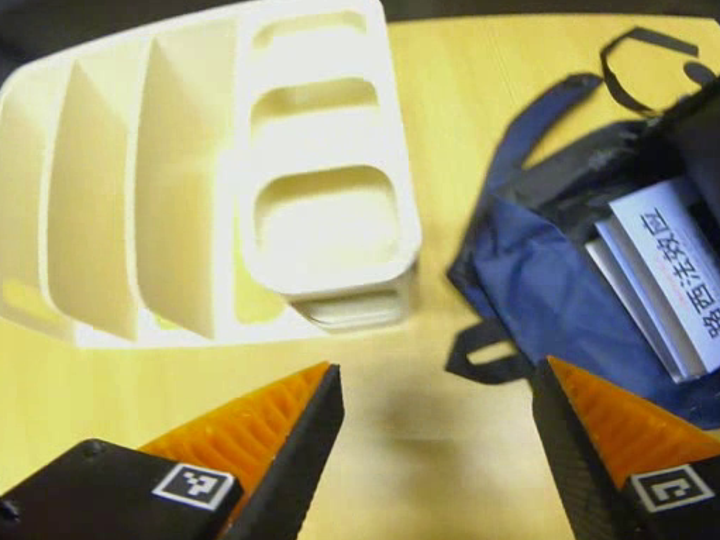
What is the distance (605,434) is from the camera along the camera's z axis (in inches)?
3.65

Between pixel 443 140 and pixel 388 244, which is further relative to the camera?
pixel 443 140

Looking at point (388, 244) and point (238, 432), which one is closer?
point (238, 432)

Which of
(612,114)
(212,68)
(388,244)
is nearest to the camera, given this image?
(388,244)

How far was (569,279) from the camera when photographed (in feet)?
1.126

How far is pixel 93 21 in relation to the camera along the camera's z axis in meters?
0.431

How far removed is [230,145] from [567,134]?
1.145 ft

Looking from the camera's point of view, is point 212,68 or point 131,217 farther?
point 212,68

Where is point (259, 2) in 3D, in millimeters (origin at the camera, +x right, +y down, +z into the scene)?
(-87, -217, 272)

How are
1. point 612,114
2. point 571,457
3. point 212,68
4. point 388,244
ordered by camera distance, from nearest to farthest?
point 571,457 < point 388,244 < point 212,68 < point 612,114

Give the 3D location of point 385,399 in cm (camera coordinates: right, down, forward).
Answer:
(1.6, 11.8, 34.4)

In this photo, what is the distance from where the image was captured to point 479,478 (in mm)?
318

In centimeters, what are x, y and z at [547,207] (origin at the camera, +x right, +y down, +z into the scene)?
(15.6, -5.6, 34.7)

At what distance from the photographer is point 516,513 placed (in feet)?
0.991

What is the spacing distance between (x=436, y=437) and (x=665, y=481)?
289 mm

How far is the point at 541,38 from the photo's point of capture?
1.572ft

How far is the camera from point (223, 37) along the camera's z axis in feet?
0.986

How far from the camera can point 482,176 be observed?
0.421 metres

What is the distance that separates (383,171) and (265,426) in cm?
18.3

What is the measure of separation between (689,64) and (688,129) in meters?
0.331

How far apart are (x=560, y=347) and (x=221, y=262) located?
0.990 feet

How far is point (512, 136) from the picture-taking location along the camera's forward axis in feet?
1.348

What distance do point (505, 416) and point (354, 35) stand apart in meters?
0.344
